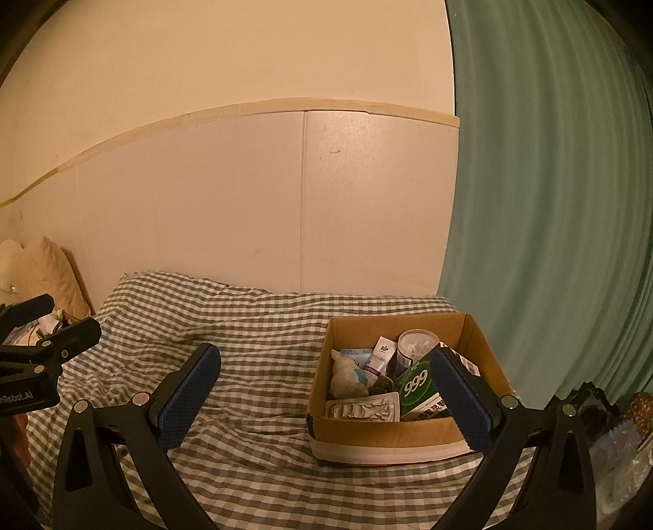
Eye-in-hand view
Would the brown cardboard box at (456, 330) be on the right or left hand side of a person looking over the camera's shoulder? right
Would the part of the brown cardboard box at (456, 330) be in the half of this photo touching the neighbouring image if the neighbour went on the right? yes
